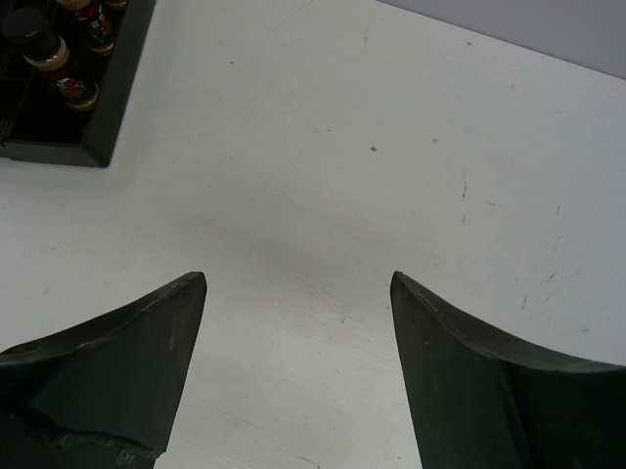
quick check: the slim yellow-banded bottle at pixel [26, 29] left or right of the tool tip
Reply in plain English.
Relative to the gripper, the slim yellow-banded bottle at pixel [26, 29] is on the left.

What's the remaining forward stroke to the slim yellow-banded bottle at pixel [26, 29]? (in cm) Reply in plain English.
The gripper's remaining advance to be level with the slim yellow-banded bottle at pixel [26, 29] is 28.2 cm.

